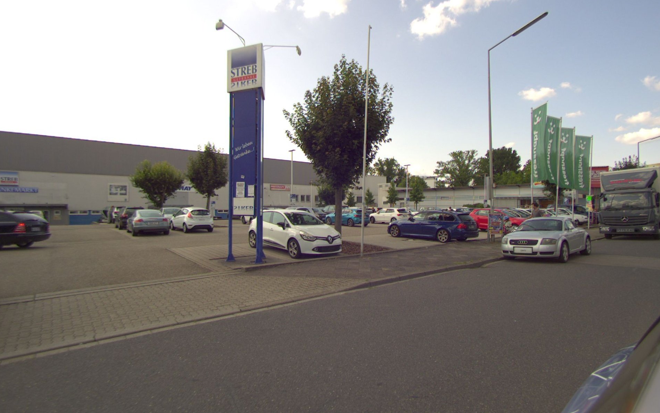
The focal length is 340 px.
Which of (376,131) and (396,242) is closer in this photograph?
(376,131)

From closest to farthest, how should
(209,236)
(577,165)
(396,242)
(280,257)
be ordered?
(280,257) < (396,242) < (209,236) < (577,165)

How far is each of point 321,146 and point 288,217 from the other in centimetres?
338

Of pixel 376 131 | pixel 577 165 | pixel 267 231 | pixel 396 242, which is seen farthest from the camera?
pixel 577 165

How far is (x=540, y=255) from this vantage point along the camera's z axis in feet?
33.7

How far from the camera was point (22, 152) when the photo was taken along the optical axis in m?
47.8

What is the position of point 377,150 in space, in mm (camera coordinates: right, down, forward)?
(1921, -2198, 14117)

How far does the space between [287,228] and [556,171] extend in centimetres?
1887

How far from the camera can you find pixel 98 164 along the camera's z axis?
53.6 meters

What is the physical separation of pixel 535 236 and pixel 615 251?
4.27 meters

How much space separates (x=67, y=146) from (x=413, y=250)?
191 ft

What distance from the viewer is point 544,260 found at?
35.2 ft

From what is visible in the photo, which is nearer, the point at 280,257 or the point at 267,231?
the point at 280,257

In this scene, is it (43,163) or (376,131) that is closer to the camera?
(376,131)

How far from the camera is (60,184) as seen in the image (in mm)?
50603

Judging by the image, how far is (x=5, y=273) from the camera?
7941 mm

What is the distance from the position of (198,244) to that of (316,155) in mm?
5833

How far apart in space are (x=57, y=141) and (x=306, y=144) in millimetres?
54063

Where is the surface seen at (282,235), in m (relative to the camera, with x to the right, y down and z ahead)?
(-1.58, 0.94, 11.38)

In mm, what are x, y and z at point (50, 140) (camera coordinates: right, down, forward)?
(-40828, -9269, 49781)

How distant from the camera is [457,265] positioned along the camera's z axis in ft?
32.1

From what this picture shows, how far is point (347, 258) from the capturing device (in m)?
10.3

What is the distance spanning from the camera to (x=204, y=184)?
25174 millimetres
